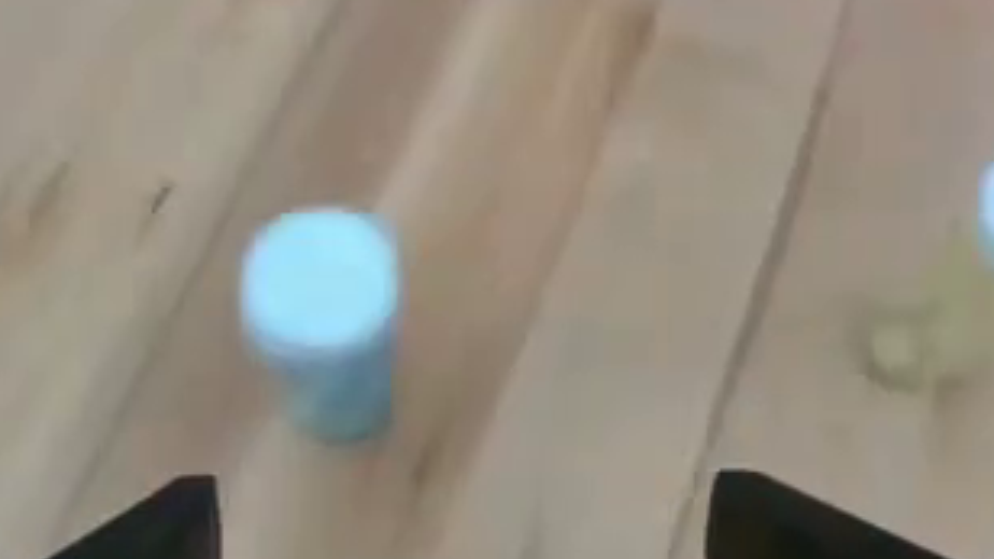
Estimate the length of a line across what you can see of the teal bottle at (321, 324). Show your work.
Actual size: about 2.5 cm
Opposite edges: (243, 318), (395, 330)
Size in the image = sqrt((395 - 243)^2 + (330 - 318)^2) = 152 px
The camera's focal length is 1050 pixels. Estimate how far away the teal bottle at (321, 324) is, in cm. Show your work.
Depth = focal length * actual size / size in the image = 1050 * 2.5 / 152 = 17.3 cm
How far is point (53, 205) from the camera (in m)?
0.26
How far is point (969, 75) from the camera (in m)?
0.26
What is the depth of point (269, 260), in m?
0.18
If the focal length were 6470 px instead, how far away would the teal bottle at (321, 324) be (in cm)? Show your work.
Depth = focal length * actual size / size in the image = 6470 * 2.5 / 152 = 106.4 cm
